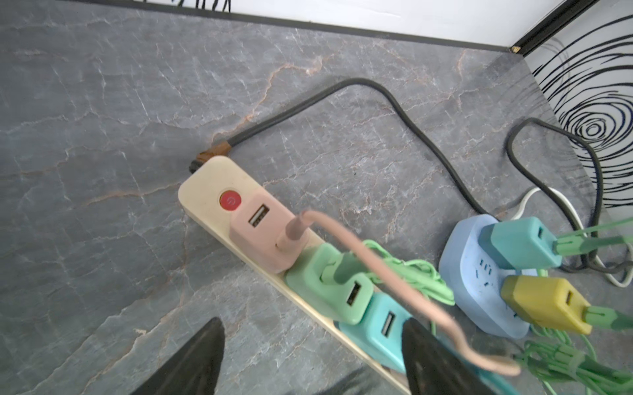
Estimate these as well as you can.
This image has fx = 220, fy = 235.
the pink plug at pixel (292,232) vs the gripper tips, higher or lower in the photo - higher
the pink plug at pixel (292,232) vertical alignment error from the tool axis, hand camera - up 3 centimeters
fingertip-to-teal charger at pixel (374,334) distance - 4 centimeters
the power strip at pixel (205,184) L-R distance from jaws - left 8 centimeters
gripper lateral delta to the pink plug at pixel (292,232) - left 1 centimeter
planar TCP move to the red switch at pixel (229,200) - left 6 centimeters / up 1 centimeter
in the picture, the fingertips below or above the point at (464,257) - below
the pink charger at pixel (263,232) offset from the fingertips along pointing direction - 3 centimeters
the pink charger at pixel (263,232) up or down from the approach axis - up
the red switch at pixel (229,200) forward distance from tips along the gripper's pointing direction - 8 centimeters
